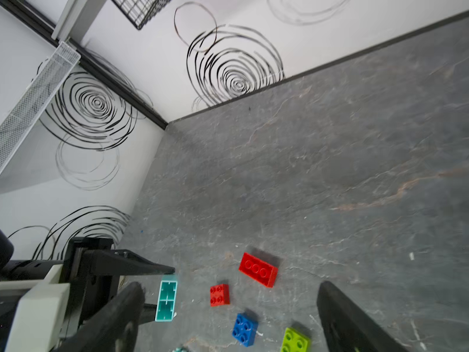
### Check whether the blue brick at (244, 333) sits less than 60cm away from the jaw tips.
Yes.

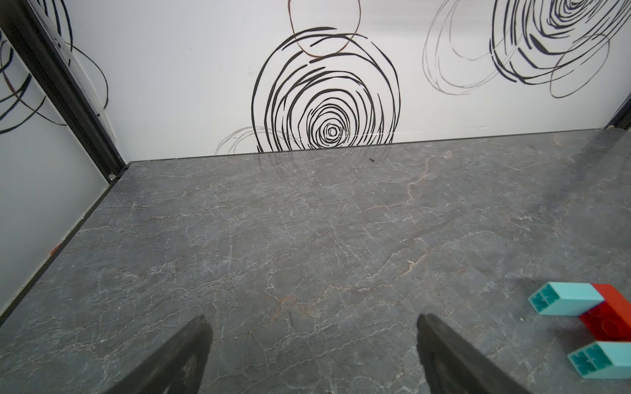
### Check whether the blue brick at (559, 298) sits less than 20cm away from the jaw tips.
No.

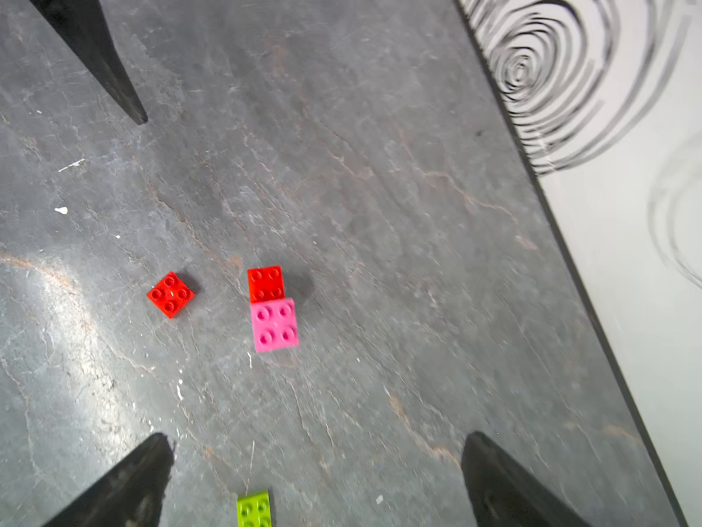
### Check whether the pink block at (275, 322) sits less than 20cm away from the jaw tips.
Yes.

